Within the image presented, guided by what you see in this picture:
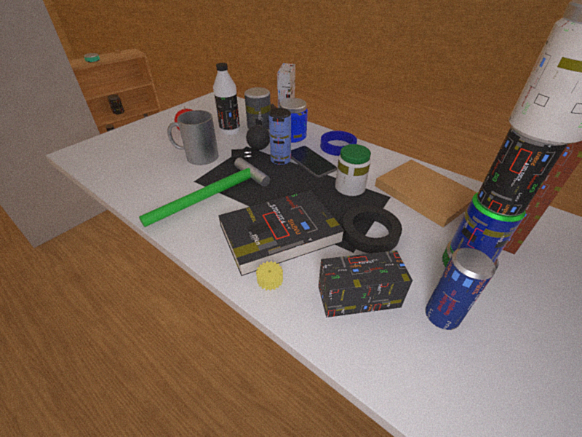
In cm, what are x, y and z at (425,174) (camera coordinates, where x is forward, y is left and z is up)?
(76.1, -31.9, 10.5)

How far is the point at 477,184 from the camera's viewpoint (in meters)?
0.77

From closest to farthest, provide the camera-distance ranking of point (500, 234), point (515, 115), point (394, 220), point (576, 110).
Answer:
point (576, 110)
point (515, 115)
point (500, 234)
point (394, 220)

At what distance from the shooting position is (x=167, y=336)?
1456 millimetres

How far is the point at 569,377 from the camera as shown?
0.44m

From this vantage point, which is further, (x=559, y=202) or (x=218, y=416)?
(x=559, y=202)

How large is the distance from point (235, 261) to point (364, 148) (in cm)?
36.6

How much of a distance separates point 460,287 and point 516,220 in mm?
144

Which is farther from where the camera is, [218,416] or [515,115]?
[218,416]

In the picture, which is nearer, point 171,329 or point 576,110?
point 576,110

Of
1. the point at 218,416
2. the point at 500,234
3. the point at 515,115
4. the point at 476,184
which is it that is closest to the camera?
the point at 515,115

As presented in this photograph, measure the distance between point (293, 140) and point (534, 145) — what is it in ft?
1.99

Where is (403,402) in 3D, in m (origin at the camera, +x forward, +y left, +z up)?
(0.415, -0.146, -0.238)

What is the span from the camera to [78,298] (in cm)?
160.3

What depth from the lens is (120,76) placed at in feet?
7.53

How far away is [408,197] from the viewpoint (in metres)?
0.70

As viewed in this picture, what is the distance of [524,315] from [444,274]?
18.8 cm

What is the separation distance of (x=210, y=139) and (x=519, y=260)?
0.72 metres

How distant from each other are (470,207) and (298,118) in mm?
515

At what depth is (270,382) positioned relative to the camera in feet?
4.30

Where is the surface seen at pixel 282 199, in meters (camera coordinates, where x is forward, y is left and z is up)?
(0.676, 0.018, 0.039)

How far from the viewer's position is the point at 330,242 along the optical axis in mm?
614

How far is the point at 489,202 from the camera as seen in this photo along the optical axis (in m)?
0.47
